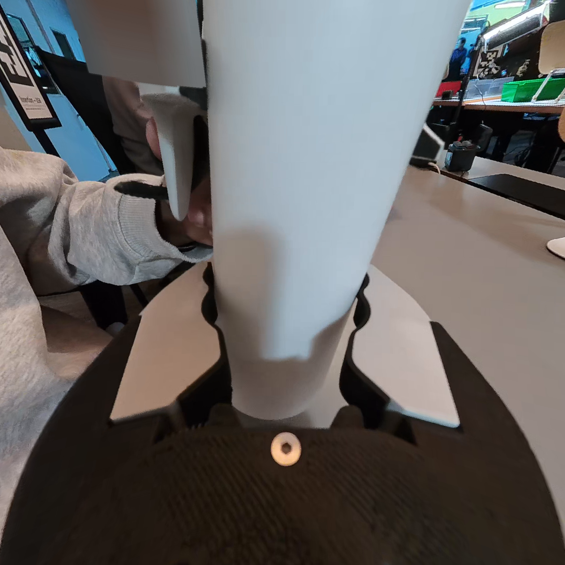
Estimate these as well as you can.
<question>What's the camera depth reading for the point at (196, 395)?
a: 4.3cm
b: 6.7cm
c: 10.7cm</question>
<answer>b: 6.7cm</answer>
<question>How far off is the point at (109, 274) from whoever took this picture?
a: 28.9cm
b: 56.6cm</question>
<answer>a: 28.9cm</answer>
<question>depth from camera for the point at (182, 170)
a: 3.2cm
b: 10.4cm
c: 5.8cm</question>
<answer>b: 10.4cm</answer>
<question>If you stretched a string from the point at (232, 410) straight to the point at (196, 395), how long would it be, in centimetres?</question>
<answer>1.2cm.</answer>
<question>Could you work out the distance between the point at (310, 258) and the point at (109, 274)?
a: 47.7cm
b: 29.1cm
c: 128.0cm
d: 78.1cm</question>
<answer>b: 29.1cm</answer>
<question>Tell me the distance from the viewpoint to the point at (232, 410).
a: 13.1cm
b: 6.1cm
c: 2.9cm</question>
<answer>b: 6.1cm</answer>
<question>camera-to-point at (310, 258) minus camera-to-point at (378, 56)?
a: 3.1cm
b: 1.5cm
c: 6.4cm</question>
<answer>a: 3.1cm</answer>
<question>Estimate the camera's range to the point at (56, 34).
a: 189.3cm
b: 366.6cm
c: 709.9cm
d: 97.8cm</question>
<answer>b: 366.6cm</answer>
